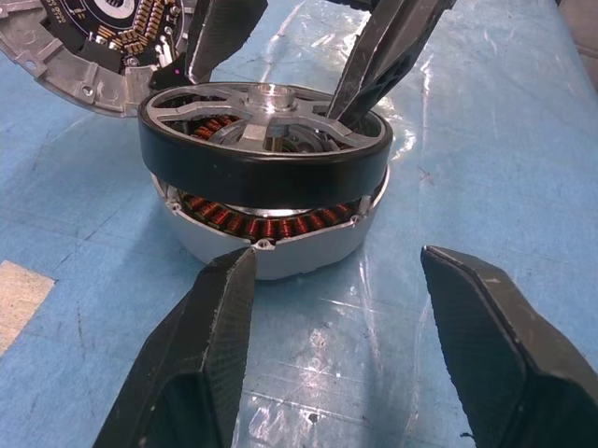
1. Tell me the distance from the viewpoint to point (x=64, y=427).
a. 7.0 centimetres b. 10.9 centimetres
b.
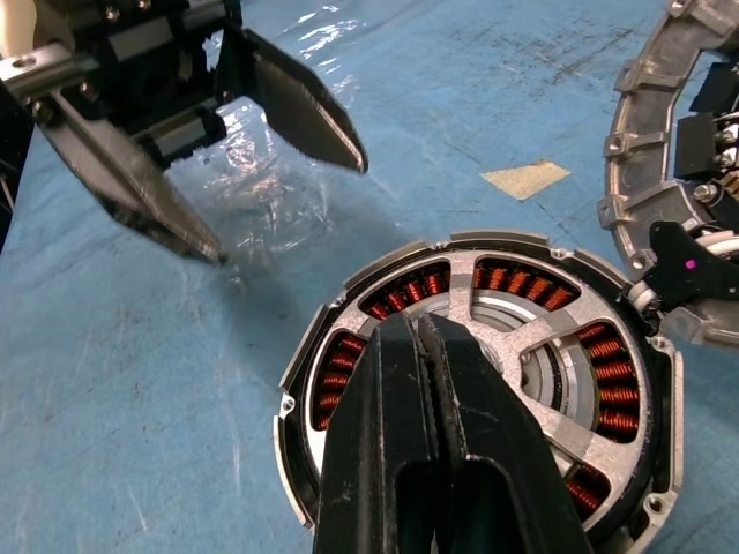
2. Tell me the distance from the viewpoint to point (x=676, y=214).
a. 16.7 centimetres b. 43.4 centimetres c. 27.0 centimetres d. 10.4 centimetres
d.
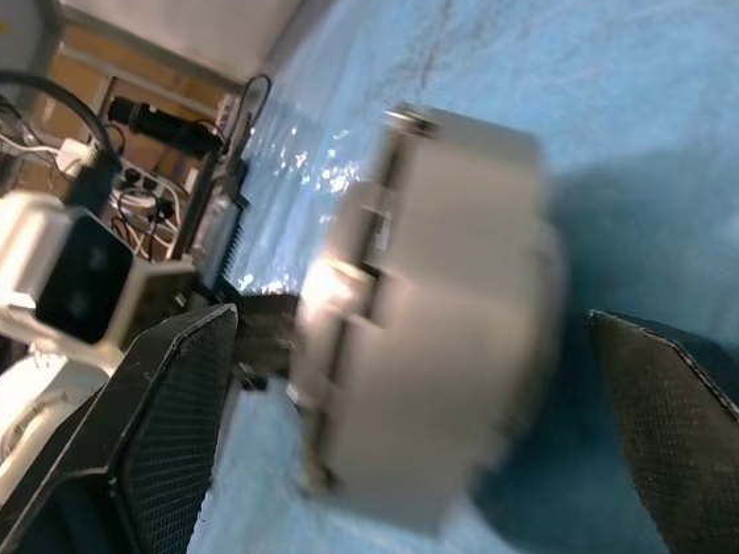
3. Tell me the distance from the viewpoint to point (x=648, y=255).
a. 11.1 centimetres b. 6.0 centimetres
a.
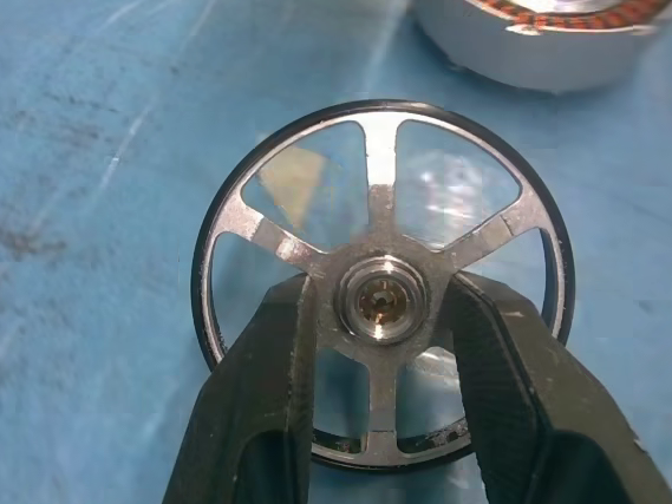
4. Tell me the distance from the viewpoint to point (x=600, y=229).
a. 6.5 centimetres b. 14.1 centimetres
b.
